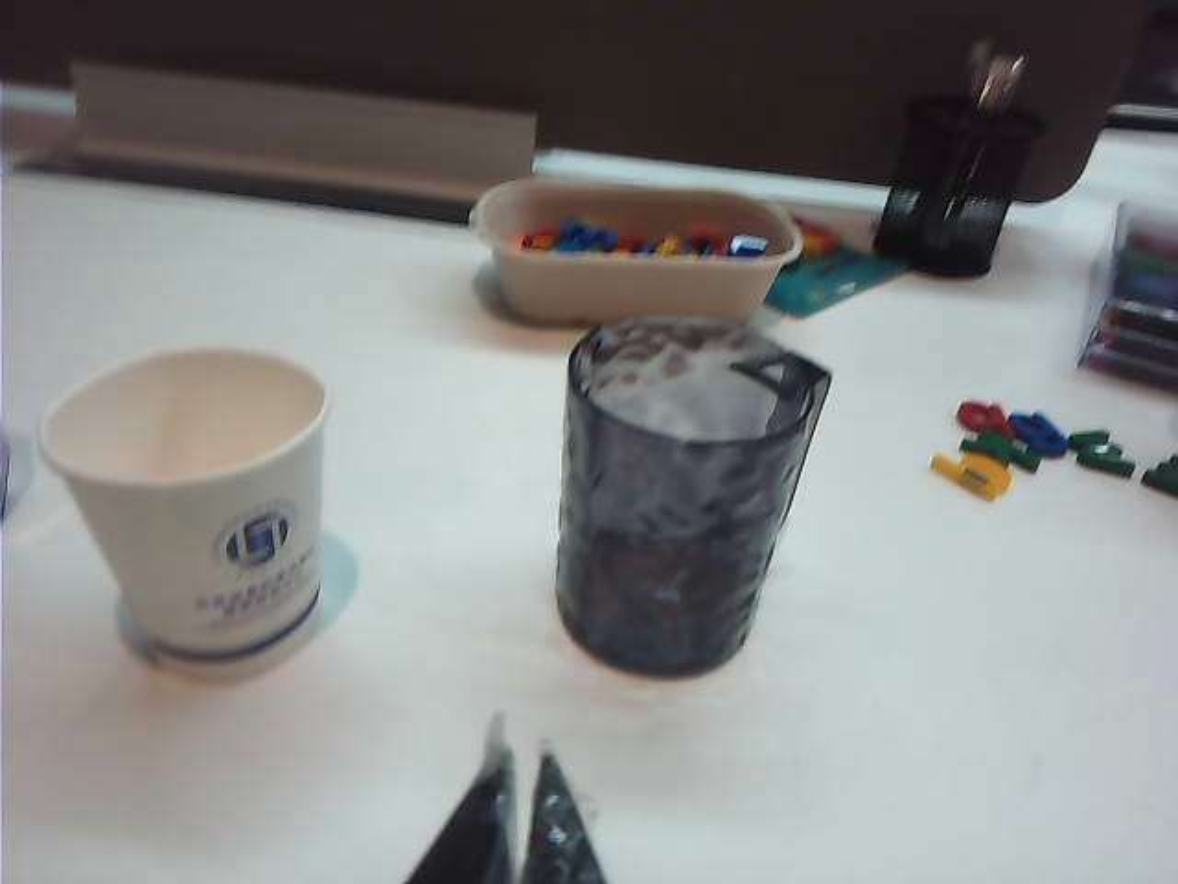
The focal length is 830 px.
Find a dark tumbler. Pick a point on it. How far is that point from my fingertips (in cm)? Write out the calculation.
Where the fingertips would meet: pixel (521, 765), depth ≈ 9.6 cm
Dark tumbler: pixel (689, 413), depth ≈ 30.4 cm
Forward = object depth - fingertip depth = 30.4 - 9.6 = 20.8 cm
Right of the fingertips ≈ 4.2 cm
Down from the fingertips ≈ -4.7 cm
Straight-line distance = sqrt(forward^2 + right^2 + down^2) = sqrt(20.8^2 + 4.2^2 + (-4.7)^2) = 21.7 cm
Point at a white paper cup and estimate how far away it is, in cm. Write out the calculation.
Location: (186, 452)
Edge pixels: (173, 668), (186, 349)
Apparent span = sqrt((186 - 173)^2 + (668 - 349)^2) = 319 px
Real span ≈ 9.9 cm
Distance from the camera = focal length * real span / apparent span = 830 * 9.9 / 319 = 25.8 cm
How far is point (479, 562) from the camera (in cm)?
31.9
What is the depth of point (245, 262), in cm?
51.2
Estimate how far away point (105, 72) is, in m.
0.64
